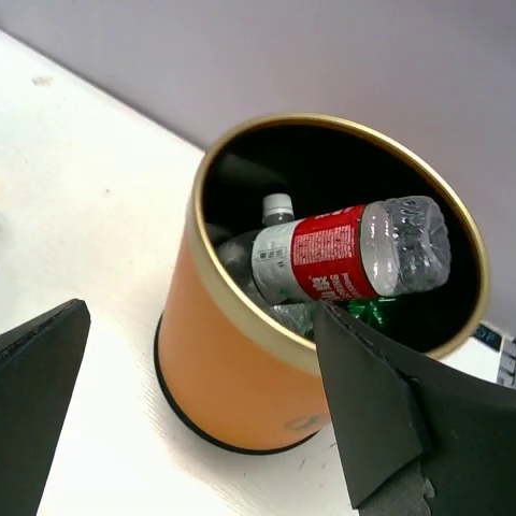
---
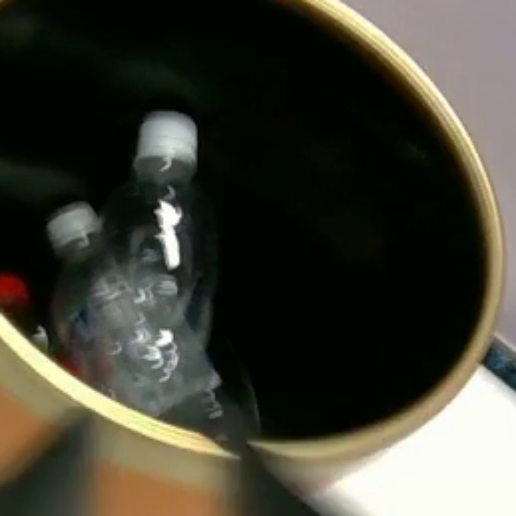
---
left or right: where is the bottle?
left
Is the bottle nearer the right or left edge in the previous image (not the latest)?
right
